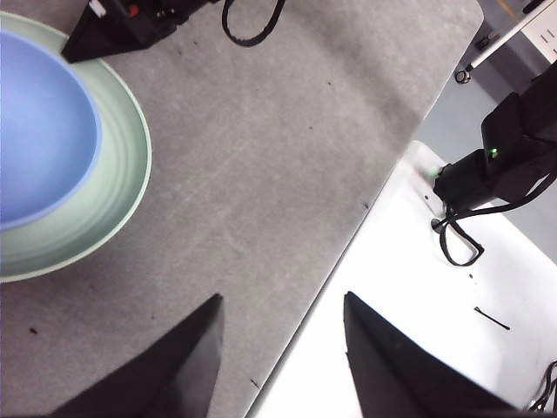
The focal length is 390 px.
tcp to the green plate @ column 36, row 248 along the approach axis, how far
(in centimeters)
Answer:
approx. 13.3 cm
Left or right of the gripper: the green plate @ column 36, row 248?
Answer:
left
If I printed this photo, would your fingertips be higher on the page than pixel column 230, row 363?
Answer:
yes
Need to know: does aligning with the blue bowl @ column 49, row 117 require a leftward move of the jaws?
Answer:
yes
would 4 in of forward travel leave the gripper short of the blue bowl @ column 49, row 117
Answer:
yes
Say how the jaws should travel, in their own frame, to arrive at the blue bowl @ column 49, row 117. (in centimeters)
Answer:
left by 17.6 cm, up by 3.1 cm and forward by 19.5 cm
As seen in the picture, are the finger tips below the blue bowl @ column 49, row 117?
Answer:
yes
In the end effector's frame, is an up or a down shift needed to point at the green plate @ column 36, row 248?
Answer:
down
